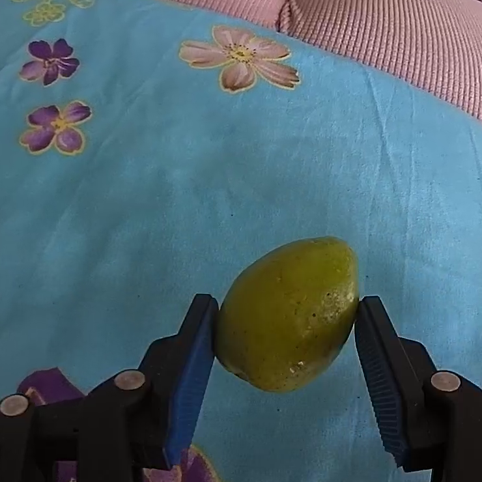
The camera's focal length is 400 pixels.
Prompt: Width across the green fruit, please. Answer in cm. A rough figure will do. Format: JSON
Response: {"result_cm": 4}

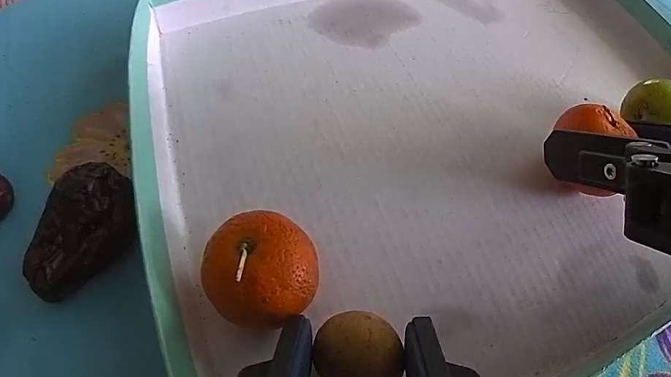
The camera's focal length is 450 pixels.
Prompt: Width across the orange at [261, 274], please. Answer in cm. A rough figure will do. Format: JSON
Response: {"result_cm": 3}

